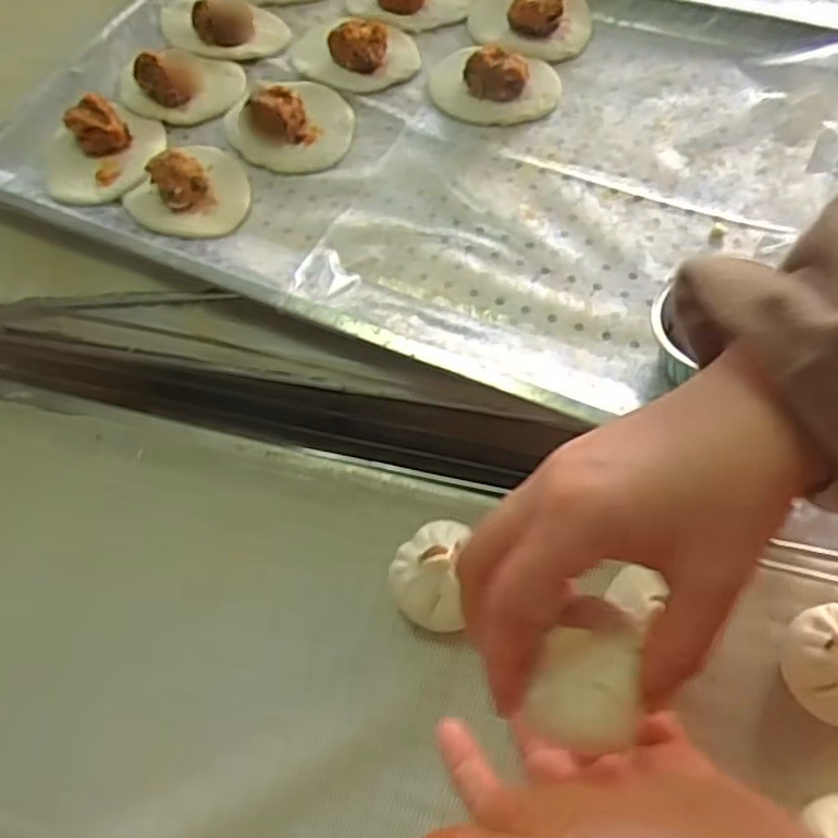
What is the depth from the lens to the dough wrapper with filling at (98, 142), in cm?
52.6
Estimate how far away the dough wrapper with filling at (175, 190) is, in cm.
50.7
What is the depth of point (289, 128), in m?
0.52
